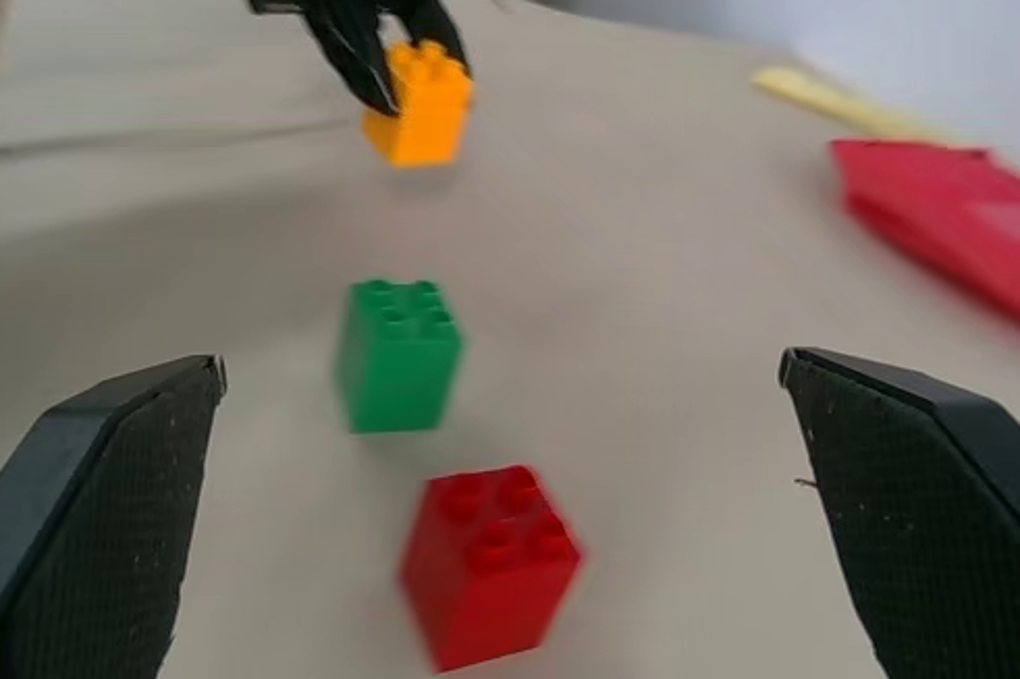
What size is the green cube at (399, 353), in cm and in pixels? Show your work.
Actual size ≈ 4.7 cm
Edge pixels: (399, 285), (399, 430)
Size in pixels = 430 - 285 = 145 px
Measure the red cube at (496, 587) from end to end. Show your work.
Actual size ≈ 4.8 cm
Edge pixels: (465, 473), (514, 651)
Size in pixels = √((514 - 465)² + (651 - 473)²) = 185 px
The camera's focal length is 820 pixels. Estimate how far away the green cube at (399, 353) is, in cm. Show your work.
Distance = focal length · actual size / size in pixels = 820 · 4.7 / 145 = 26.6 cm
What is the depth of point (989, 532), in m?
0.07
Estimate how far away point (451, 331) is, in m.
0.25
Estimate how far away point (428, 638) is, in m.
0.20
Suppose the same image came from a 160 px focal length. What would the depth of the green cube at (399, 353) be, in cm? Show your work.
Distance = focal length · actual size / size in pixels = 160 · 4.7 / 145 = 5.2 cm
